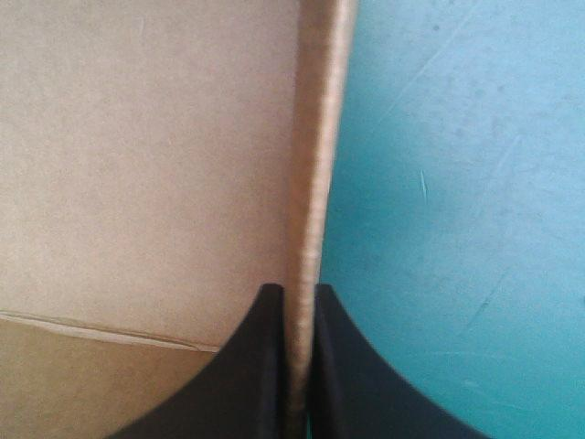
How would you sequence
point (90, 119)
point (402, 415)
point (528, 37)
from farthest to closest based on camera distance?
point (90, 119), point (528, 37), point (402, 415)

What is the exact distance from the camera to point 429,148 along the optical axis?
167 mm

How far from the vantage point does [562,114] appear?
0.158 m

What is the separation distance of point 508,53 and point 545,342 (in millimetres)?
112

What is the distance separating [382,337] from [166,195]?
0.349 feet

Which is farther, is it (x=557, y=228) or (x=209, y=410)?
(x=557, y=228)

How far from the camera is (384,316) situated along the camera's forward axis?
0.611ft

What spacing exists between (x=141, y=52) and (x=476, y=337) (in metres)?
0.171

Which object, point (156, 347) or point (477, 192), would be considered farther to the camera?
point (156, 347)

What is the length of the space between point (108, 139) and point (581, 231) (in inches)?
7.22

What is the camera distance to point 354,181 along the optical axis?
174mm

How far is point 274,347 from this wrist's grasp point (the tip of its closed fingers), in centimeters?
3.6

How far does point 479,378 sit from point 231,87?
153 mm

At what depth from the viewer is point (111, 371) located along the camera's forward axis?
193mm

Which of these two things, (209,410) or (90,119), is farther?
(90,119)

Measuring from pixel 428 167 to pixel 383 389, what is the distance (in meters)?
0.111

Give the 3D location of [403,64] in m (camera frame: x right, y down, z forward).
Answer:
(0.040, -0.047, 0.161)

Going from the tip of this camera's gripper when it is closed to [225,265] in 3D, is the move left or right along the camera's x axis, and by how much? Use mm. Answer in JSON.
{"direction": "left", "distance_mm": 29}

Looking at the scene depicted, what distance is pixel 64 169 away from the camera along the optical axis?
0.187 m

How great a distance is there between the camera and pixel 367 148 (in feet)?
0.557

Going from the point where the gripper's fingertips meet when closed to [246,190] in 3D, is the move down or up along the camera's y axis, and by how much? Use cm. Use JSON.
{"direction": "up", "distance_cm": 3.5}

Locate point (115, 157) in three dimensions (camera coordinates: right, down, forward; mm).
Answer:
(-71, -16, 183)

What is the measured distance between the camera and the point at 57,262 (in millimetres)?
198

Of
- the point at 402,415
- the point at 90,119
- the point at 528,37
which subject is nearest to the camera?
the point at 402,415

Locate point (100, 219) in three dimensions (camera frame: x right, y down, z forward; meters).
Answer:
(-0.080, 0.009, 0.190)

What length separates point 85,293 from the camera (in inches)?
7.86

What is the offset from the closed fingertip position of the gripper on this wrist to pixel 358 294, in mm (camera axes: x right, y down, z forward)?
(26, 7, 63)
